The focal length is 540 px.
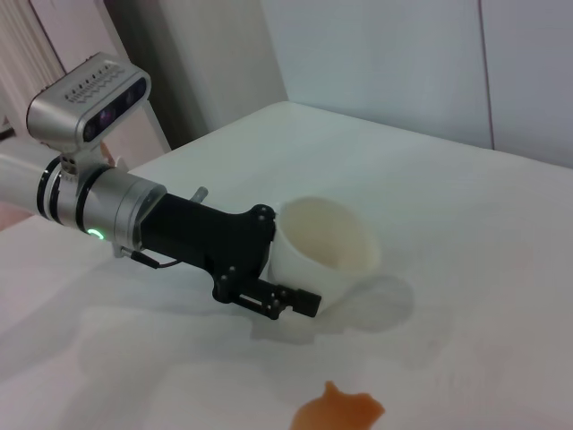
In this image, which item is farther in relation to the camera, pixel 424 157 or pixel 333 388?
pixel 424 157

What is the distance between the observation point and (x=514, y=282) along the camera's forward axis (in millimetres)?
417

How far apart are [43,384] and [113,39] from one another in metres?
1.422

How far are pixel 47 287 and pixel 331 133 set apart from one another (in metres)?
0.412

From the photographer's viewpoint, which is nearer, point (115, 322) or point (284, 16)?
point (115, 322)

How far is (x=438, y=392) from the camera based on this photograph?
0.350m

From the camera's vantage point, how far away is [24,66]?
2820mm

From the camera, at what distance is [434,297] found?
0.425 metres

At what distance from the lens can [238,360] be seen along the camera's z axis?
421mm

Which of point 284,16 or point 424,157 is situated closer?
point 424,157

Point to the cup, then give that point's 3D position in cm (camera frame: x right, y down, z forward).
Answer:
(324, 253), at (2.5, 3.0, 42.8)

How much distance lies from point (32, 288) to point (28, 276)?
0.106 feet

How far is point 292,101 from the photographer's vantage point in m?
0.919

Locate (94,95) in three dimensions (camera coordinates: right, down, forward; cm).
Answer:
(-12.9, -7.9, 35.5)

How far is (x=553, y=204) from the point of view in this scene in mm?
485

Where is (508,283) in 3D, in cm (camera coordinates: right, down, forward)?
(16.5, 5.1, 41.8)

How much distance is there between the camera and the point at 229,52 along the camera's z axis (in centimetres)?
128.9

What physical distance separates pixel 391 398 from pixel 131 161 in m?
1.927
